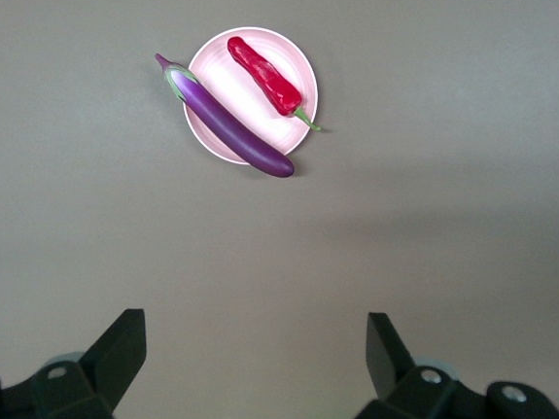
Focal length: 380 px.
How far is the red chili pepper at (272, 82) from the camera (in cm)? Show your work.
Actual span: about 16.3 cm
Endpoints: (234, 37), (309, 126)
Apparent span = sqrt((309 - 234)^2 + (126 - 37)^2) = 116 px
Depth = focal length * actual span / apparent span = 380 * 16.3 / 116 = 53.4 cm
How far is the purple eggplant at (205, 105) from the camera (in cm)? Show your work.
Actual span: about 22.6 cm
Endpoints: (162, 67), (285, 176)
Apparent span = sqrt((285 - 162)^2 + (176 - 67)^2) = 164 px
Depth = focal length * actual span / apparent span = 380 * 22.6 / 164 = 52.4 cm
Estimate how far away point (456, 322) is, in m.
0.628
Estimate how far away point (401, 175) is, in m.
0.592
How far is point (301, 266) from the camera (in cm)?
61.3
